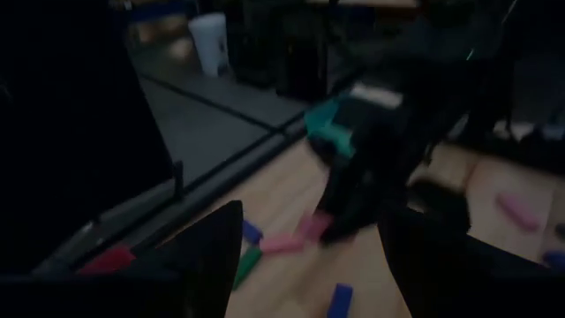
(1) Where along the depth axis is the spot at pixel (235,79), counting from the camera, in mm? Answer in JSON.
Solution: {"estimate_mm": 3485}
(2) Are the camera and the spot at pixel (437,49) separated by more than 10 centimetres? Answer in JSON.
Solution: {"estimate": true}
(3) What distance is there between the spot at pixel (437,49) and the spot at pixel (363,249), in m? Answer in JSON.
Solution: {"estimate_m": 0.359}
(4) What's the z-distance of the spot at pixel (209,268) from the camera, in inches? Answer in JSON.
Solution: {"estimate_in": 2.9}
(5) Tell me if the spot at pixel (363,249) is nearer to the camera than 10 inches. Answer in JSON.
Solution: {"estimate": false}
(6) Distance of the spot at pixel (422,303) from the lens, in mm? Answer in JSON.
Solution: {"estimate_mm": 77}
